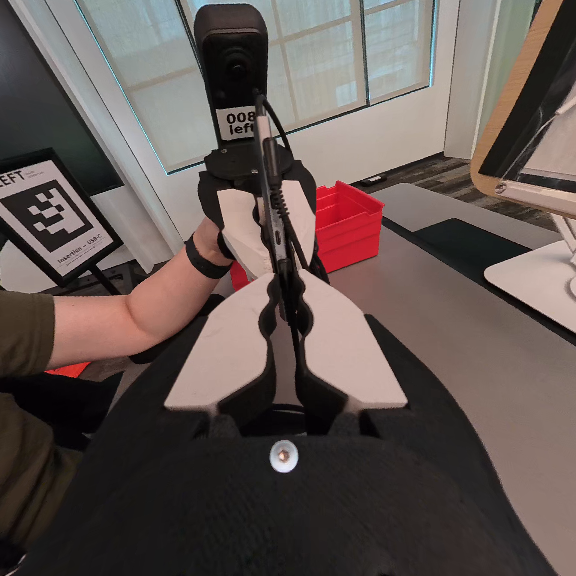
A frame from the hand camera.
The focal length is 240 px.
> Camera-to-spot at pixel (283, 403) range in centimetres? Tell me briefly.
Roughly 30 cm from the viewpoint.
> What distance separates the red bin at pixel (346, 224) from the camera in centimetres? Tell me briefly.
41 cm from the camera.
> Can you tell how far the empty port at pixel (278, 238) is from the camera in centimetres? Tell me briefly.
Somewhere near 14 cm.
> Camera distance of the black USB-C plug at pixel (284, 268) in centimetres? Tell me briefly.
Maybe 14 cm.
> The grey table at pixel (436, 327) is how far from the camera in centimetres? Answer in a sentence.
Its depth is about 32 cm.
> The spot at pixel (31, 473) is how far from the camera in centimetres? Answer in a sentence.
That's 29 cm.
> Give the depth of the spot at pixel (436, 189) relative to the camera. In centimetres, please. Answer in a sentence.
Its depth is about 235 cm.
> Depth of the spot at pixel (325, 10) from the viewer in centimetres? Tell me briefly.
Roughly 214 cm.
